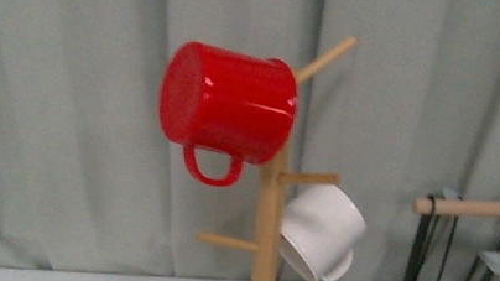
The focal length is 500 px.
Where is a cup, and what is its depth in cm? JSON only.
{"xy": [322, 223], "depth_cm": 42.7}
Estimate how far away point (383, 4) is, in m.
0.380
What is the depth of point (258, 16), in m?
0.397
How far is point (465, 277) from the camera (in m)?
0.562
